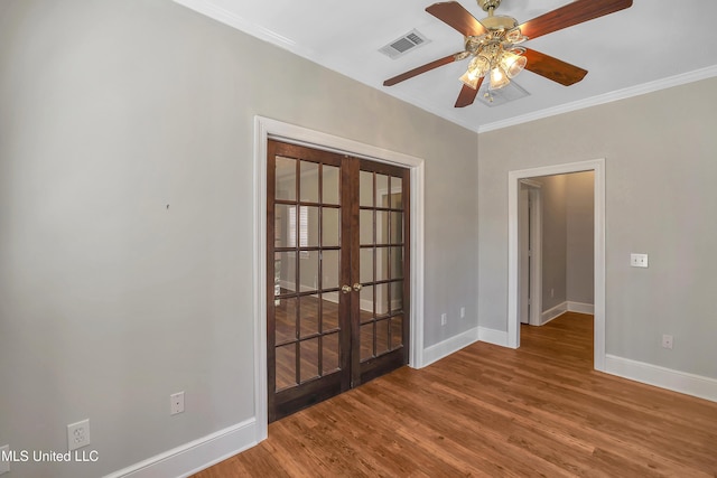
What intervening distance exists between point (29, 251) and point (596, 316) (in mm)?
4361

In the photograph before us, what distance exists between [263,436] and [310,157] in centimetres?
201

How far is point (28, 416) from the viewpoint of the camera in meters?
1.39

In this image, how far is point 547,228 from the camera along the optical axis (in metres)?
4.99

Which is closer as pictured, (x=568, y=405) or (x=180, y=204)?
(x=180, y=204)

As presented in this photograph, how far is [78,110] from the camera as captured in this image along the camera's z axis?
149 centimetres

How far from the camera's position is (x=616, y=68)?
2.58 meters

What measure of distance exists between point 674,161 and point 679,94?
1.92ft

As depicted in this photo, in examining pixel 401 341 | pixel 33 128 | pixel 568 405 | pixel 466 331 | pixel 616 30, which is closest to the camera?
pixel 33 128

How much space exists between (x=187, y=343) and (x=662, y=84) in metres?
4.34

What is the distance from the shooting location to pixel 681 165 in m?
2.75

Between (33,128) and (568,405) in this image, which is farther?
(568,405)

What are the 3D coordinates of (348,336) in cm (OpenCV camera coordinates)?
(-8, 84, 270)

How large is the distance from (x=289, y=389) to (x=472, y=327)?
2.55 metres

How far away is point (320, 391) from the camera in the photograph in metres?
2.53

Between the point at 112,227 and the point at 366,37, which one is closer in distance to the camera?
the point at 112,227

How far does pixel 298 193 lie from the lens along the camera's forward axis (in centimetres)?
236

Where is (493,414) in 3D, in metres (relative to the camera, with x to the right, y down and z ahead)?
(1.04, 1.35, 2.39)

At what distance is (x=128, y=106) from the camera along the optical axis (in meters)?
1.62

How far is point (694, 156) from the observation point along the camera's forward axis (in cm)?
269

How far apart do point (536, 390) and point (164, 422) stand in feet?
9.44

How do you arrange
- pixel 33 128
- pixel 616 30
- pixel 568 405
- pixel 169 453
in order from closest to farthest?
pixel 33 128 → pixel 169 453 → pixel 616 30 → pixel 568 405

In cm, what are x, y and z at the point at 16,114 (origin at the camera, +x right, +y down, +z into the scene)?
(-149, -54, 135)
